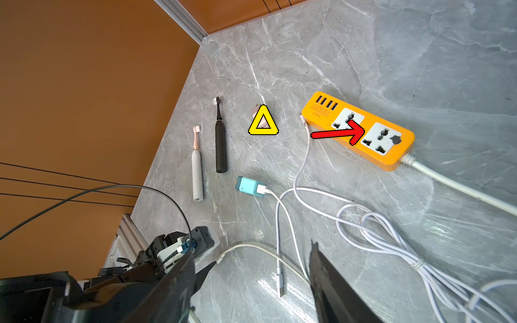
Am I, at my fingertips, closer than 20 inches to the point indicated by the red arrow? Yes
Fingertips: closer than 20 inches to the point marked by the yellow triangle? Yes
